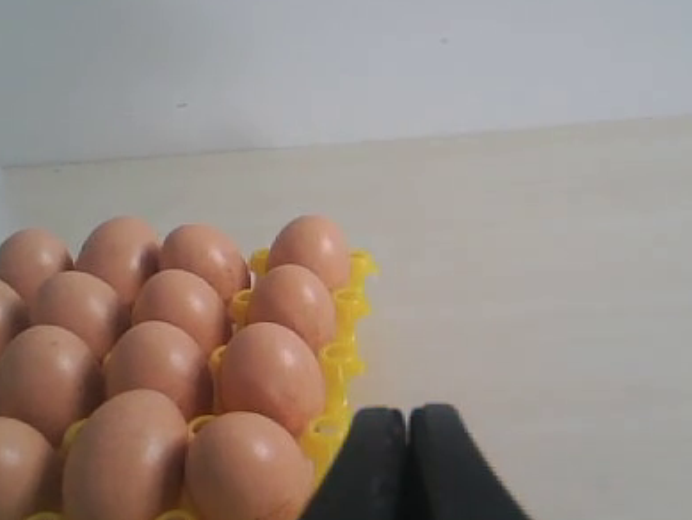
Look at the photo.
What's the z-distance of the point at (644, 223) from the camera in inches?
Roughly 22.1 inches
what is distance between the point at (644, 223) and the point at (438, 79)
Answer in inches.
Roughly 8.3 inches
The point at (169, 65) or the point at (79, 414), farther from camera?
The point at (169, 65)
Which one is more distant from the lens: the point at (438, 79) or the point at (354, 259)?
The point at (438, 79)
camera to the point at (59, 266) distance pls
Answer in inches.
Roughly 18.2 inches
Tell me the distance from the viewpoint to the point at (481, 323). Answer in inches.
Roughly 19.0 inches
